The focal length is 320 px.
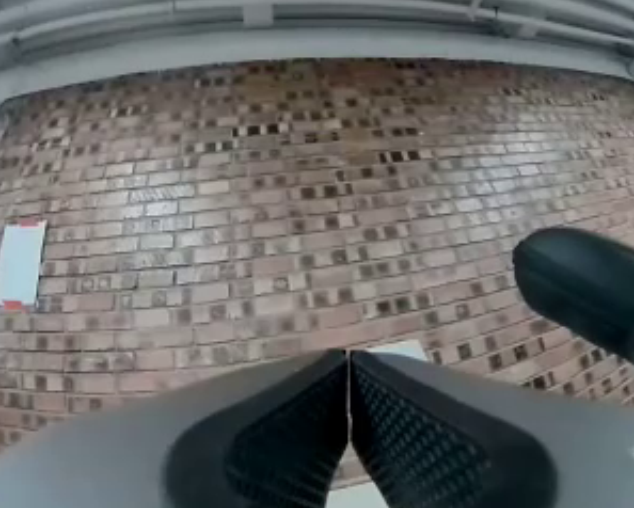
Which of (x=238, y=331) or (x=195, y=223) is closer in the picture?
(x=238, y=331)

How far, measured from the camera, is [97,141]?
43.67 inches

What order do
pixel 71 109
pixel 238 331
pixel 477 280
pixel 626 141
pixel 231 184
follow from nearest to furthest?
pixel 238 331 → pixel 477 280 → pixel 231 184 → pixel 71 109 → pixel 626 141

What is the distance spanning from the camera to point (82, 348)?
2.879 ft

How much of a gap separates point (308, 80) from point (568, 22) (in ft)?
5.58

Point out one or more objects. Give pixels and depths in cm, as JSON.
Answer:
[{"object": "case", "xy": [626, 287], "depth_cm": 11.3}]

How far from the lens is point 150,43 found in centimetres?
131.3

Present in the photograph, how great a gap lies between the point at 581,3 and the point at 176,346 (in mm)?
2593

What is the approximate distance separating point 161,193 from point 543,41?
2.37m

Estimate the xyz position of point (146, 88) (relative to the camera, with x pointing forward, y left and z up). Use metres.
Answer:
(1.211, 0.769, 0.695)

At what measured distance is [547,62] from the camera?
1.42 m

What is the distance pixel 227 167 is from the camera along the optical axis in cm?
109.5

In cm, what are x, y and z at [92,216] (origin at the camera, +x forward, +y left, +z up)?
(101.1, 78.3, 10.3)

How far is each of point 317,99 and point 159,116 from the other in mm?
655

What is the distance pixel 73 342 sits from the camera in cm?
88.1

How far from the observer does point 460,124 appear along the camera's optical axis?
1.21 metres

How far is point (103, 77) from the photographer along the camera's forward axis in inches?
48.24

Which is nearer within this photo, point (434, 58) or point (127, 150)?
point (127, 150)
